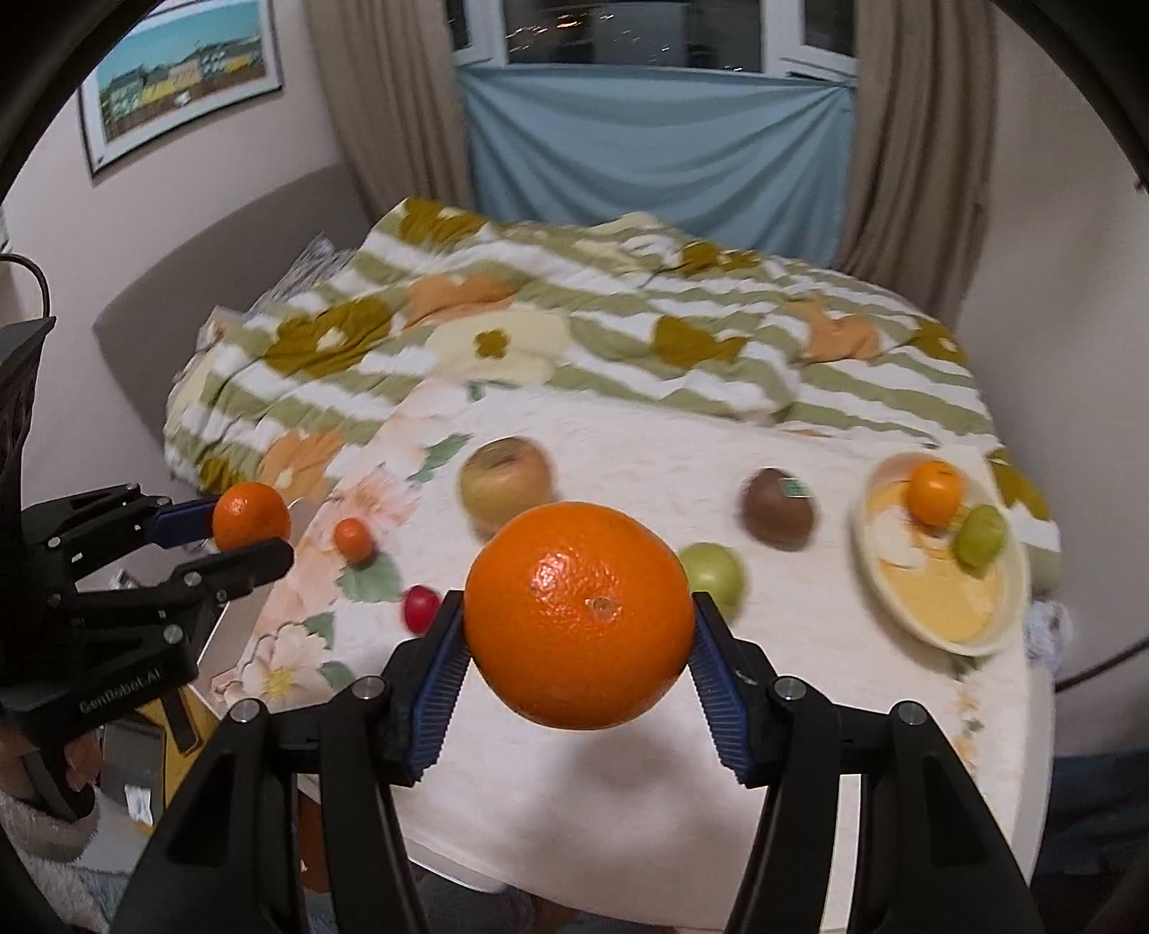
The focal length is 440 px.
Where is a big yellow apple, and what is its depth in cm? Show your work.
Position in the image: (507, 482)
Endpoints: (461, 507), (548, 456)
Size in pixels = sqrt((548 - 461)^2 + (507 - 456)^2) = 101 px
Physical size: about 7.0 cm
Distance = focal length * physical size / size in pixels = 440 * 7.0 / 101 = 30.5 cm
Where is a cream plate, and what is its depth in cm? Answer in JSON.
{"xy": [934, 604], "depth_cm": 25.4}
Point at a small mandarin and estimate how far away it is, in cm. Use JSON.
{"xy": [936, 493], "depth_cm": 27.2}
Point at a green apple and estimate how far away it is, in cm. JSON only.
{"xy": [712, 572], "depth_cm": 25.4}
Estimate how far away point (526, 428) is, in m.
0.41
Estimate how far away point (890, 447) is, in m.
0.38
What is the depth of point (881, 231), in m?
0.91
